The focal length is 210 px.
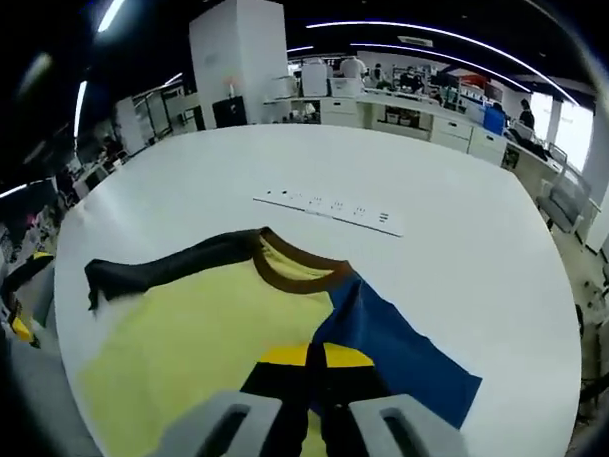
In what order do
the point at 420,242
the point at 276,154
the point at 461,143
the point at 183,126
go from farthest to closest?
the point at 183,126 → the point at 461,143 → the point at 276,154 → the point at 420,242

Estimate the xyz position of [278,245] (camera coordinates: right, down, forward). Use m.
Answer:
(-0.035, 0.023, 0.285)

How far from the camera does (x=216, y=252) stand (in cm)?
29.5

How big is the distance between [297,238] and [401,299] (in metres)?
0.174

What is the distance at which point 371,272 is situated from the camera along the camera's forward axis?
0.858 feet

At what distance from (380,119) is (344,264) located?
416.3 centimetres

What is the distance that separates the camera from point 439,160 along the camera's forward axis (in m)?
0.541

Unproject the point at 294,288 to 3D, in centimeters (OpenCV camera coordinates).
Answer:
(-1.2, 7.2, 24.7)

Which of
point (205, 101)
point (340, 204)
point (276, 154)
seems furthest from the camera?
point (205, 101)

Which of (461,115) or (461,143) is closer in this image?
(461,143)

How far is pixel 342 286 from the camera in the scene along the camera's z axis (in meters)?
0.240

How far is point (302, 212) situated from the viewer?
37.1 centimetres

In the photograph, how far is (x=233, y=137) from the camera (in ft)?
2.824

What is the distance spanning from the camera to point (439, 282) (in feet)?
0.772

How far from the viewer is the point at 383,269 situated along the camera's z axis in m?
0.263

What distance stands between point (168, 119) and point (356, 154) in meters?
5.914

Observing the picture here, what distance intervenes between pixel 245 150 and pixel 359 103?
164.5cm

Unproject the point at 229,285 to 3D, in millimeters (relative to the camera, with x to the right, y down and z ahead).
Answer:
(-98, 73, 257)

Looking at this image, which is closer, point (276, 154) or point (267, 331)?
point (267, 331)

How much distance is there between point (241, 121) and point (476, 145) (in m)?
2.480

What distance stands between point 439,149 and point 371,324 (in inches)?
28.25

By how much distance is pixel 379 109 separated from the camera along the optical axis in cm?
334.0

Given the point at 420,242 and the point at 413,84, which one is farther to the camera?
the point at 413,84
